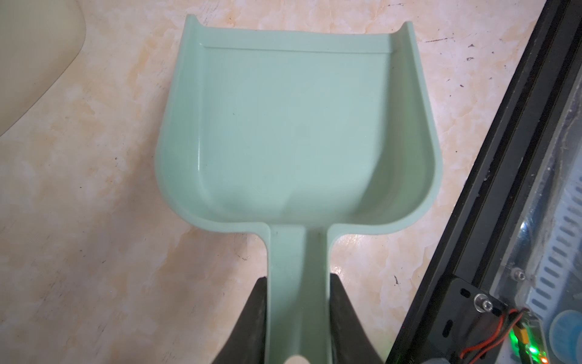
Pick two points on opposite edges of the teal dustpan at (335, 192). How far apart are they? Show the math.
True span ≈ 12.6 cm
Opposite edges: (159, 186), (435, 196)
Span in pixels = √((435 − 159)² + (196 − 186)²) = 276 px
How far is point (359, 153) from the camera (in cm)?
12.7
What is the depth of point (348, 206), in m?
0.122
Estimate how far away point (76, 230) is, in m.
0.188
